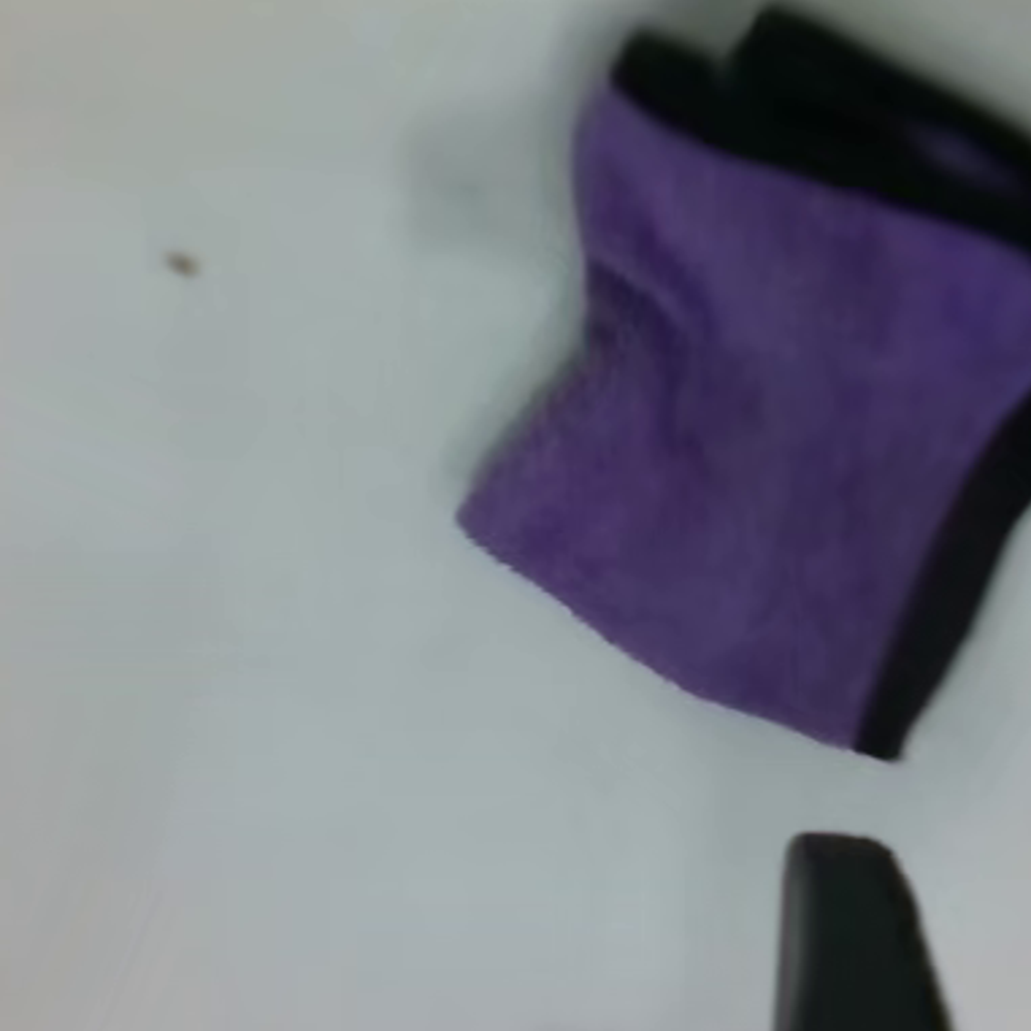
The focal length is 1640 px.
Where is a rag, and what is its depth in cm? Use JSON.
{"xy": [815, 450], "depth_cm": 33.3}
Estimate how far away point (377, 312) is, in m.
0.330
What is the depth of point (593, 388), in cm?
33.7
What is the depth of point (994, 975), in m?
0.396
